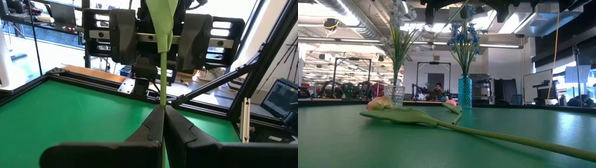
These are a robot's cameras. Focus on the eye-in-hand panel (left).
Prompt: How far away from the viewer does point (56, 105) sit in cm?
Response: 47.4 centimeters

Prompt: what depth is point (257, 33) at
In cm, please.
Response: 263.8 centimeters

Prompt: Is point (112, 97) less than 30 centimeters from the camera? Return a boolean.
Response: false

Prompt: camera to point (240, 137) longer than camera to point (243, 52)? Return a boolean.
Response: false

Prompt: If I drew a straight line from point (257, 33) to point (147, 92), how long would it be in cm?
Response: 295.1 centimeters

